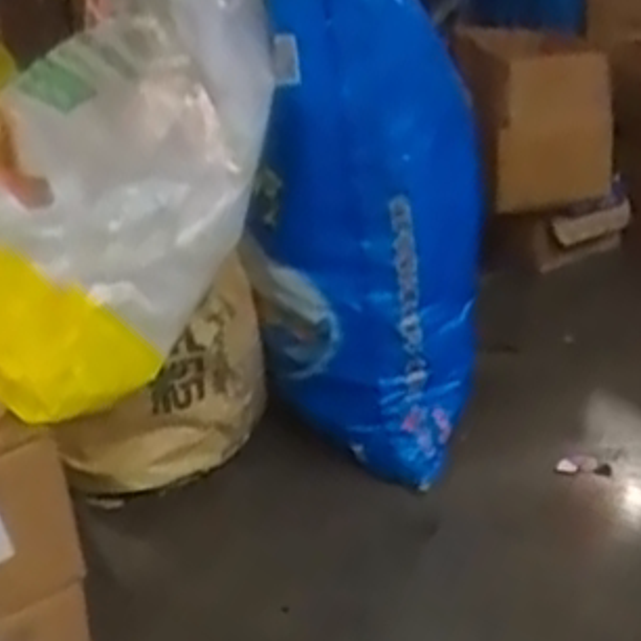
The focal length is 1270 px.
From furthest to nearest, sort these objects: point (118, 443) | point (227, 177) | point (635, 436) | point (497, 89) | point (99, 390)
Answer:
point (497, 89)
point (635, 436)
point (118, 443)
point (227, 177)
point (99, 390)

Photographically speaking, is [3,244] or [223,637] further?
[223,637]

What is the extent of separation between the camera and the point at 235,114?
62.67 inches

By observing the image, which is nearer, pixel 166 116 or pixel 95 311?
pixel 95 311

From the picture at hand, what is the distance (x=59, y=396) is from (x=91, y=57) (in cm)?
67.7

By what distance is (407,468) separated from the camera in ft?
6.039

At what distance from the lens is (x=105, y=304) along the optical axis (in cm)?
153.5

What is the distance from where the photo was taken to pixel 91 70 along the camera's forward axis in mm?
1919

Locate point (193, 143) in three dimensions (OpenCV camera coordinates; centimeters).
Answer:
(-15.6, -22.0, 163.2)

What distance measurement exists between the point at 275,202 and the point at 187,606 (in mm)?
608

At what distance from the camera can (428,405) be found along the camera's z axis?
1713 millimetres

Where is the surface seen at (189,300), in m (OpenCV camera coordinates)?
(-0.157, -0.023, 1.566)

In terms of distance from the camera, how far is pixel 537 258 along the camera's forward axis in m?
2.379

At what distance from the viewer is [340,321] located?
1.767 m

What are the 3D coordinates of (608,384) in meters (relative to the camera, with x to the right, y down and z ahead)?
(0.497, 0.109, 2.161)

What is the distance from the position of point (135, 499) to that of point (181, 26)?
0.730 m

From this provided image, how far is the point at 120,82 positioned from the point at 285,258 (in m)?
0.350

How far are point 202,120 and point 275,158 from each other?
0.140 meters

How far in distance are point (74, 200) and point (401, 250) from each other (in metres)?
0.435

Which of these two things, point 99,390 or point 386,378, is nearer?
point 99,390

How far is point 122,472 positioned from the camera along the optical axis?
1.885 m

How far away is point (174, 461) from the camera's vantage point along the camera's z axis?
6.241ft

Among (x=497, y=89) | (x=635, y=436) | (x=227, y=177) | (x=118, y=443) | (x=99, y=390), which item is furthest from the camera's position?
(x=497, y=89)
